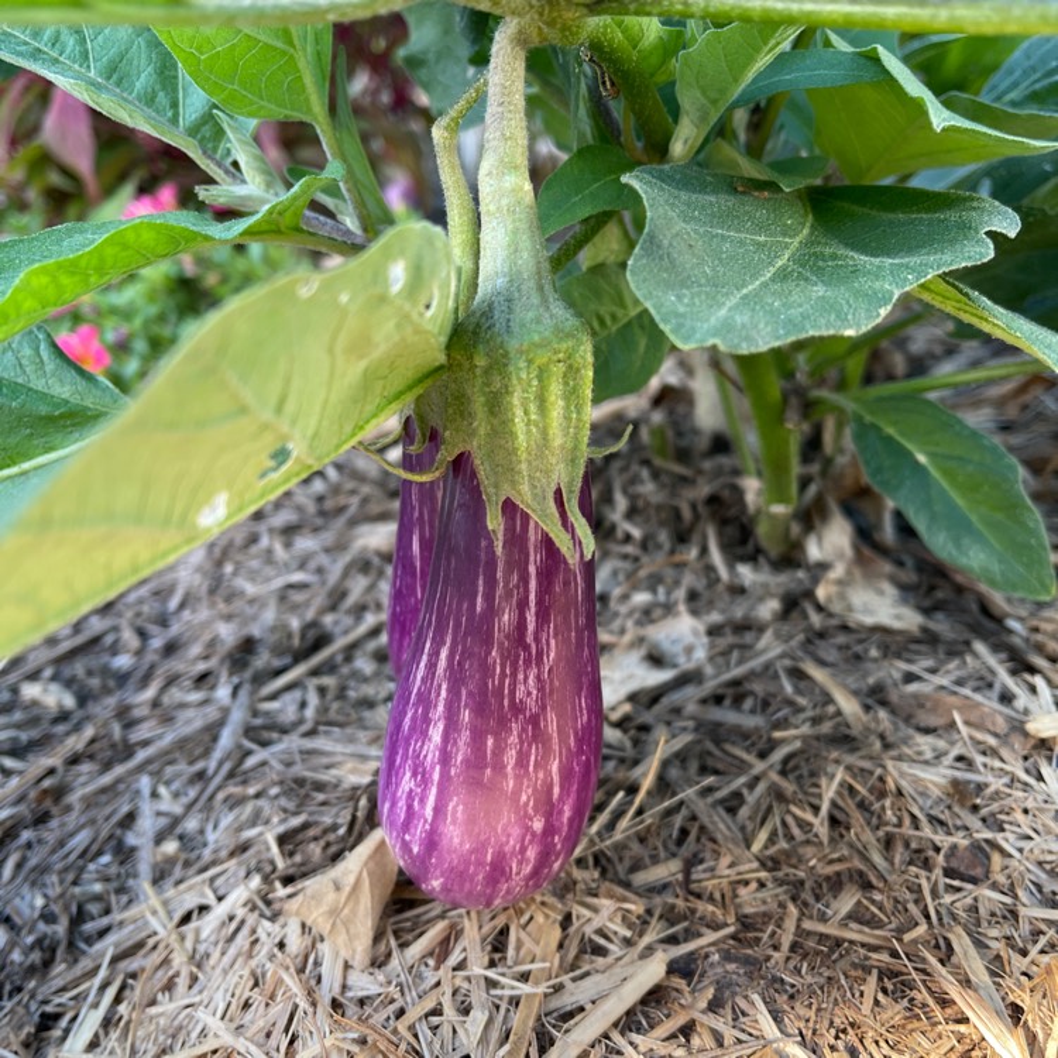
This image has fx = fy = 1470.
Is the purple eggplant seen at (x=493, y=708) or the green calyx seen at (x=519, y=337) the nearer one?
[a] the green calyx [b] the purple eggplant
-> a
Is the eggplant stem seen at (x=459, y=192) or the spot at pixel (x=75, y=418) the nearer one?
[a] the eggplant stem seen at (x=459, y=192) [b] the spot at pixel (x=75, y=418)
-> a
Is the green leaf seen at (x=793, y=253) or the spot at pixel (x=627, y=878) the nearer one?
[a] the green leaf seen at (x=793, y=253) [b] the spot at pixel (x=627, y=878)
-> a
